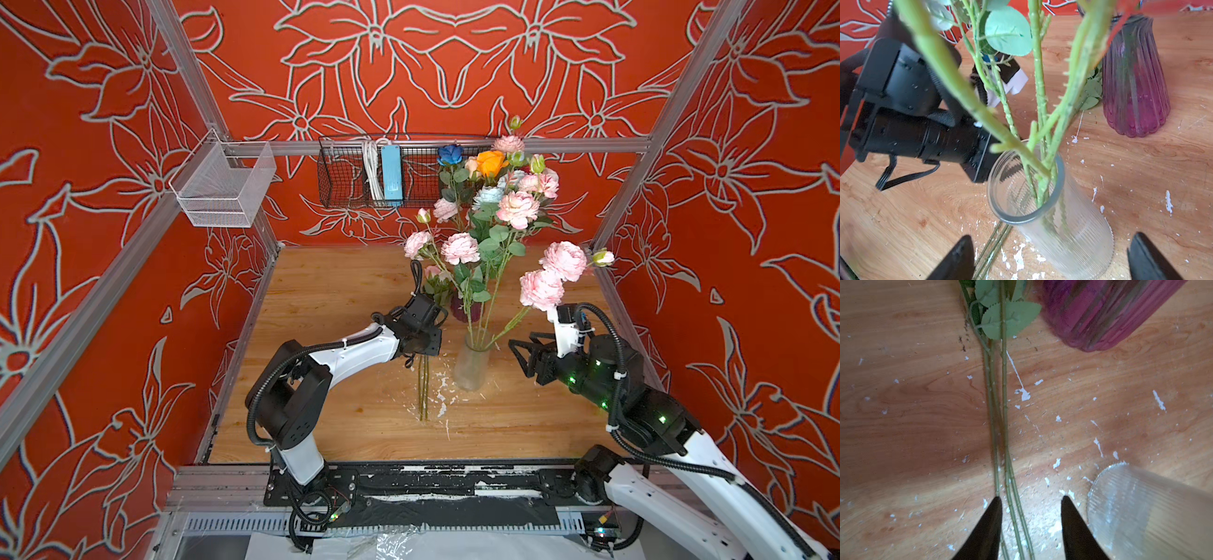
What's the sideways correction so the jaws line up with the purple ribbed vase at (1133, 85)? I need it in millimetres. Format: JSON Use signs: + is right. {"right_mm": 113}
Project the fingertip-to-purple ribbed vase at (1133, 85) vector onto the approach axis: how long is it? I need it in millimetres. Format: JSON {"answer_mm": 246}
